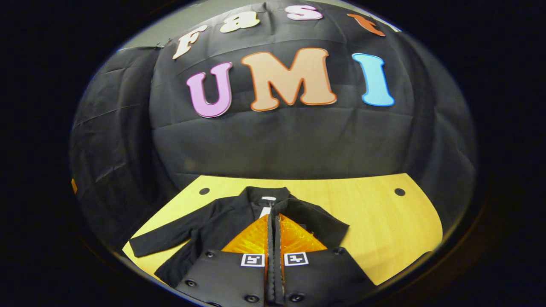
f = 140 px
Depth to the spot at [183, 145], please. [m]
about 0.764m

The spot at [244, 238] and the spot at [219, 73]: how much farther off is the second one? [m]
about 0.425m

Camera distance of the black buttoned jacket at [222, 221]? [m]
about 0.433m

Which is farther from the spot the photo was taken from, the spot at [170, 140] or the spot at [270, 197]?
the spot at [170, 140]

